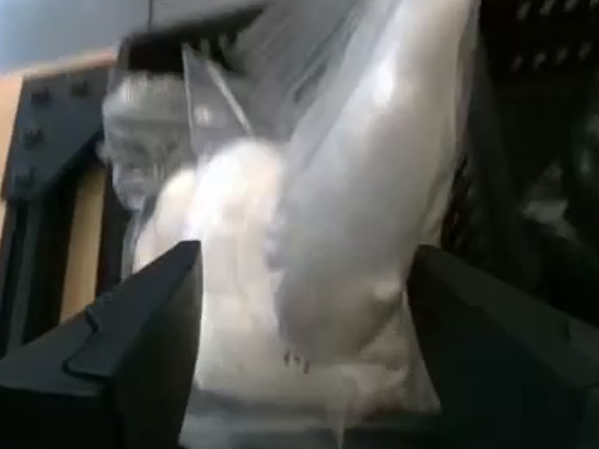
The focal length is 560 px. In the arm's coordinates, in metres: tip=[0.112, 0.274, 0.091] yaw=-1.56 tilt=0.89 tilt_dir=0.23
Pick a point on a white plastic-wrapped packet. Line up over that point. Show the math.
White plastic-wrapped packet: at (335, 236)
Going straight down, the gripper lands at: (304, 277)
Error right in the image ≈ 0.008 m
Error up in the image ≈ 0.005 m
Image right, in the arm's axes = (cos(yaw), sin(yaw)) = (cos(-1.56), sin(-1.56)) = (0.011, -1.000)
Image up, in the arm's axes = (-sin(yaw), cos(yaw)) = (1.000, 0.011)
Move = error right × image right + error up × image up = 0.008 × (0.011, -1.000) + 0.005 × (1.000, 0.011) = (0.005, -0.008) m
Target = tip + move = (0.112, 0.274) + (0.005, -0.008) = (0.117, 0.266) m
Distance to move = √(0.005² + (-0.008)²) = 0.009 m
Lined up before the move (within 0.02 m)? 0.009 < 0.02, so yes
